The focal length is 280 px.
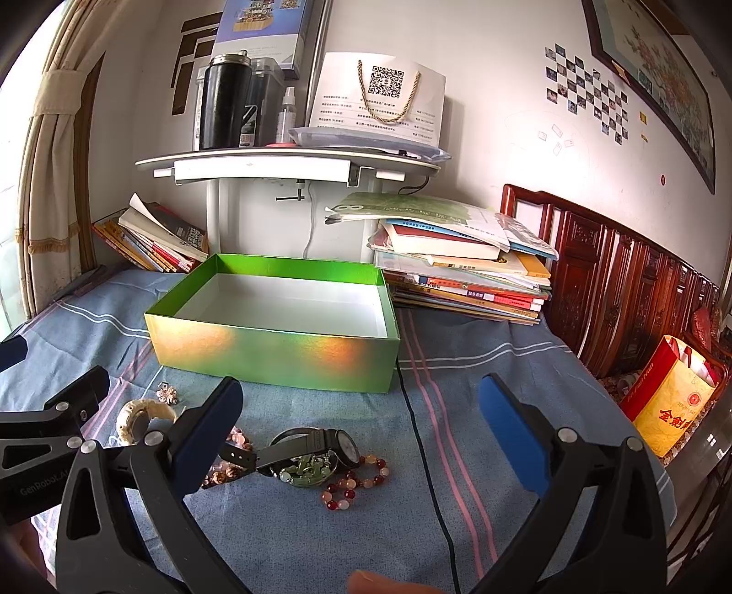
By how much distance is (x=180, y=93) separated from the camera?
0.445 metres

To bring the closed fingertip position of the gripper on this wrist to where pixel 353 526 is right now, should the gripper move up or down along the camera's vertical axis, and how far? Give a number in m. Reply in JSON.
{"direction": "down", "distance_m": 0.129}

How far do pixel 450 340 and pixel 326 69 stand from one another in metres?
0.512

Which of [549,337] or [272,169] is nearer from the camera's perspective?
[272,169]

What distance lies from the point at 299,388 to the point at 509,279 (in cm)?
35.1

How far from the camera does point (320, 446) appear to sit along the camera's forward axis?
18.1 cm

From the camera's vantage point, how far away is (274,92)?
0.392m

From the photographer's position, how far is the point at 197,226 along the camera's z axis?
60.0 cm

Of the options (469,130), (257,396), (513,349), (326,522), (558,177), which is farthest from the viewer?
(558,177)

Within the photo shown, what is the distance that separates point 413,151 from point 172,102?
24.35 inches

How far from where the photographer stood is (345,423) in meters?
0.249

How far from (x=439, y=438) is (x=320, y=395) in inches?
5.03

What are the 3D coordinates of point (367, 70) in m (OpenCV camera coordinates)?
(0.010, -0.398, 0.376)

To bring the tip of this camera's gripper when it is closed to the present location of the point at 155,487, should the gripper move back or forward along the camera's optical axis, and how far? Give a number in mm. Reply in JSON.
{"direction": "back", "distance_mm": 89}

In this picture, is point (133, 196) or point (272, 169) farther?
point (133, 196)

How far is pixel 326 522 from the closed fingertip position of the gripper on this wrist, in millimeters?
132

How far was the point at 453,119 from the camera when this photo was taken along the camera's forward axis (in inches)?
20.90

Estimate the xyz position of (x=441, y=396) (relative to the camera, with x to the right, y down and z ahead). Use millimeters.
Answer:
(85, 107, 280)

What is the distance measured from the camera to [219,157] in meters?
0.295

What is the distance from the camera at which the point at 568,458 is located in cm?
5.1

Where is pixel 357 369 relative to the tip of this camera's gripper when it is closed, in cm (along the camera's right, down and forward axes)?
(-0.6, 3.5, 14.2)

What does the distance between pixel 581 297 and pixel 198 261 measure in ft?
3.445

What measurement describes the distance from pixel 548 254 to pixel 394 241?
250 mm

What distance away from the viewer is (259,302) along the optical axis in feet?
1.423

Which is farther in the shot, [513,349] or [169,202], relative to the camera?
[169,202]

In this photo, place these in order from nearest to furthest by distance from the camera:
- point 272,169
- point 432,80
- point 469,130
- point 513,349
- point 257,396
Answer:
point 257,396, point 272,169, point 513,349, point 432,80, point 469,130

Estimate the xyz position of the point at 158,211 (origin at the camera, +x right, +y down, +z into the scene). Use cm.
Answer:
(-46.9, -19.7, 50.6)
